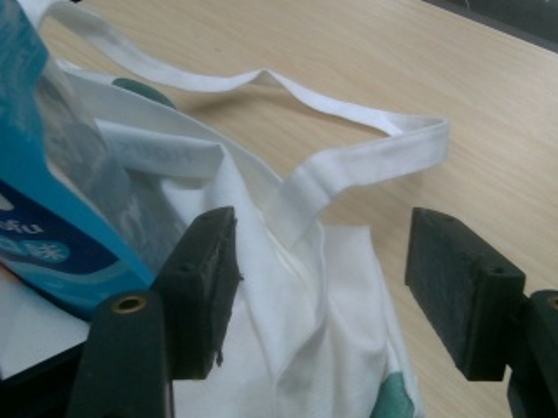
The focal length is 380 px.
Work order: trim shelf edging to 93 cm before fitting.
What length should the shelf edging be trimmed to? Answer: The shelf edging should be trimmed to 93 cm.
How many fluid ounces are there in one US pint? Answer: There are 16 US fluid ounces in one US pint.
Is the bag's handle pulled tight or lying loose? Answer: Lying loose
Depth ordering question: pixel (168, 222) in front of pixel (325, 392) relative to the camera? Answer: no
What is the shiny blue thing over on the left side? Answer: It is a blue plastic package with a printed snowflake symbol.
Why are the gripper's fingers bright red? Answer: They're actually black.
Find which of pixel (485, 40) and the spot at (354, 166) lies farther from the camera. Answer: pixel (485, 40)
